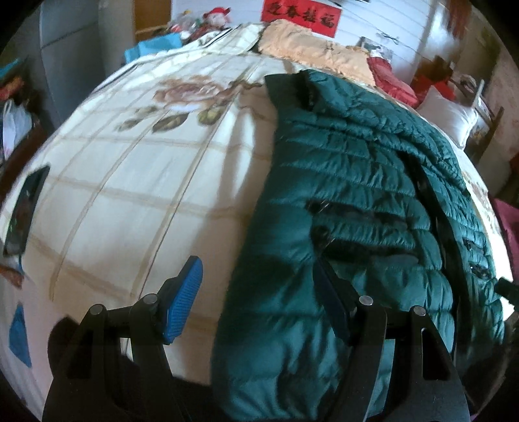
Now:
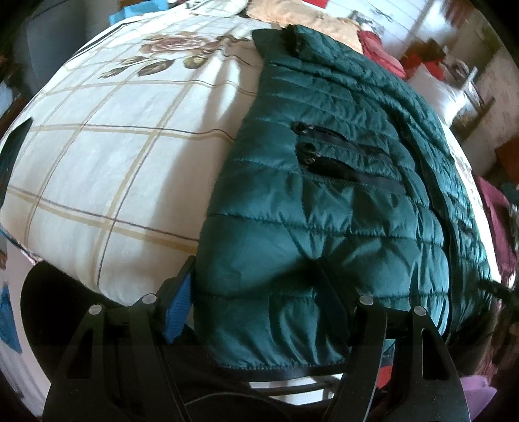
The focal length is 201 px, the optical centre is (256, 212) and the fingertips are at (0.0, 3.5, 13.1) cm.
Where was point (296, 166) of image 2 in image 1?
[309, 253]
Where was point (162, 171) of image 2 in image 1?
[181, 254]
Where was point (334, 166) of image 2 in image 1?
[348, 249]
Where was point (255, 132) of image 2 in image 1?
[270, 220]
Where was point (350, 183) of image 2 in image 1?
[362, 266]
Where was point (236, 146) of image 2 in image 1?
[251, 236]
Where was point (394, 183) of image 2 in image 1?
[407, 256]
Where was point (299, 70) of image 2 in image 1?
[314, 126]
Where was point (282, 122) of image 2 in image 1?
[297, 202]
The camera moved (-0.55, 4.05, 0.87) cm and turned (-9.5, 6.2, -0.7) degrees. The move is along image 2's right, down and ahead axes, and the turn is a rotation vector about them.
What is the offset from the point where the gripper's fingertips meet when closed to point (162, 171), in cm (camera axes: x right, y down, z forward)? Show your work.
Match in image 1: (181, 254)
Lens distortion: too large to triangulate
Estimated depth ≈ 14.4 cm
Right of the camera ≈ -7.4 cm
Down from the camera ≈ -3.3 cm
Offset = (right, down, depth) - fingertips = (-7.4, -3.3, 14.4) - (0.0, 3.5, 13.1) = (-7.4, -6.8, 1.3) cm
Would the fingertips close on that exact spot? no
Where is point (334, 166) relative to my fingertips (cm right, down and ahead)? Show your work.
Match in image 1: (348, 249)
Lens distortion: too large to triangulate
Estimated depth ≈ 14.5 cm
Right of the camera ≈ 6.1 cm
Down from the camera ≈ -3.6 cm
Offset = (right, down, depth) - fingertips = (6.1, -3.6, 14.5) - (0.0, 3.5, 13.1) = (6.1, -7.1, 1.4) cm
Would the fingertips close on that exact spot? no
